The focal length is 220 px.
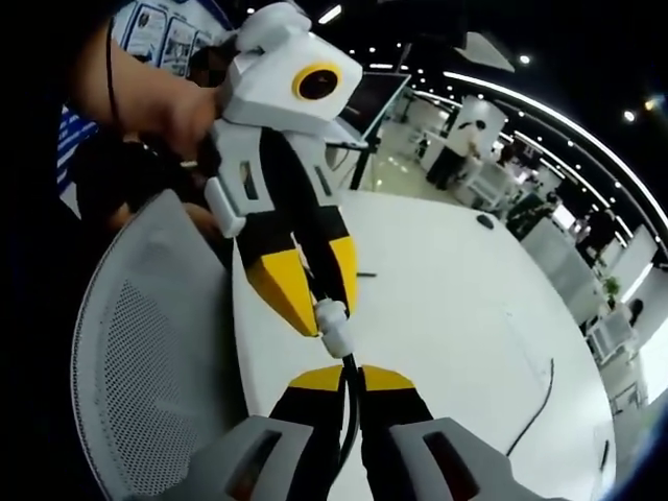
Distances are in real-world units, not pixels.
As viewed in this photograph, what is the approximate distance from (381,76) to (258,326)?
0.741 m

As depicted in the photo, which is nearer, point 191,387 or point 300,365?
point 191,387

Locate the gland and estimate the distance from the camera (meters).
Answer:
(331,324), 0.108 meters

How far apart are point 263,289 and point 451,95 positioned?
6.464 meters

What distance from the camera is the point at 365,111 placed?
54.2 cm

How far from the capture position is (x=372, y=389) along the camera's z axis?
7.7 centimetres

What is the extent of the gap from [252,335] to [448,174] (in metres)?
3.812

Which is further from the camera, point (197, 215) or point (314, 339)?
point (197, 215)

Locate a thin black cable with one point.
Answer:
(353, 387)

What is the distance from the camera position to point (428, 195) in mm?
2999

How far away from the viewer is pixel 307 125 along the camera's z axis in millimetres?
117

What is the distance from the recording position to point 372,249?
47.8 centimetres

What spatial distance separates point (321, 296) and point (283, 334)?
197 millimetres

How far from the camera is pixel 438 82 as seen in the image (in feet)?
13.031

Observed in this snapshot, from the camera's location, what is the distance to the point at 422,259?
0.507m

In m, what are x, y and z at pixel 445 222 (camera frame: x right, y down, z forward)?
(0.352, -0.125, 0.700)

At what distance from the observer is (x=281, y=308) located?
4.14 inches

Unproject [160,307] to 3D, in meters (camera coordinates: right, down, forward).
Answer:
(-0.202, 0.053, 0.177)

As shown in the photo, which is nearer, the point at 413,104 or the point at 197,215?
the point at 197,215
